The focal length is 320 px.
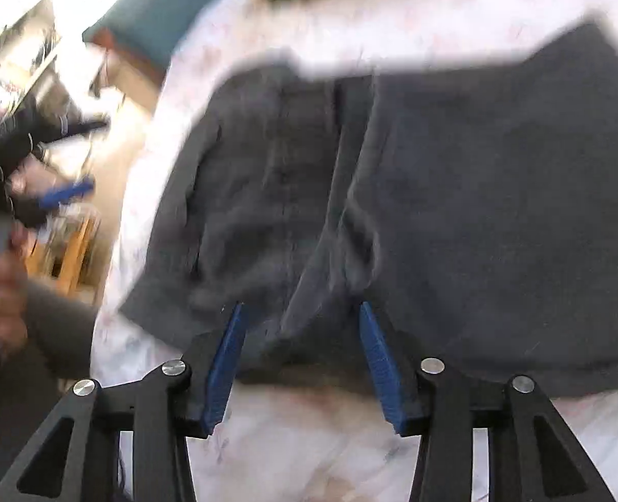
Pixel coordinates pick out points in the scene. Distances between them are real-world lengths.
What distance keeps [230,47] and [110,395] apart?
21.82 inches

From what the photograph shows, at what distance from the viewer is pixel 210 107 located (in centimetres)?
29.0

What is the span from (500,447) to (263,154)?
9.46 inches

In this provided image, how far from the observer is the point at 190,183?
0.268 metres

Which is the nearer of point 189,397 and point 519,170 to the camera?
point 189,397

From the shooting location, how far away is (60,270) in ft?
4.358

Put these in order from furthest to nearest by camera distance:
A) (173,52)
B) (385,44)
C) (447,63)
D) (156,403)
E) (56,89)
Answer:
(56,89) > (173,52) > (385,44) > (447,63) > (156,403)

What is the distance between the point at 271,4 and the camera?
1.337 ft

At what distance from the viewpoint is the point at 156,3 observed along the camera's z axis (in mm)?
438

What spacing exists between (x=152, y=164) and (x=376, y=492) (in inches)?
19.33

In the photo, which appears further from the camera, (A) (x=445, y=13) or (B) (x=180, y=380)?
(A) (x=445, y=13)

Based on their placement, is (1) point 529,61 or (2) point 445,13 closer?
(1) point 529,61

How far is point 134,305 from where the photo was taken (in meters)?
0.285

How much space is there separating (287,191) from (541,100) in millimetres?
226

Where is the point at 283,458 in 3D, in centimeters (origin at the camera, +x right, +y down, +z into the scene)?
(-1.8, 15.7, 20.0)

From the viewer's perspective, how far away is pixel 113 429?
65 mm

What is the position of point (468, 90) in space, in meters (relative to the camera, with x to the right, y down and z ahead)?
(0.134, -0.131, 0.214)

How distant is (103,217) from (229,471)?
1.745 m

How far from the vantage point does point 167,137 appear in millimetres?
440

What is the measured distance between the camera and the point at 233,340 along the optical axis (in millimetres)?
102

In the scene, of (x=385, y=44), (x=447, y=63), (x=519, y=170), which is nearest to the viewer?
(x=519, y=170)

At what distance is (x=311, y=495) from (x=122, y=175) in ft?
6.060

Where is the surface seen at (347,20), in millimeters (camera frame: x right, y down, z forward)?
(54, -309, 340)
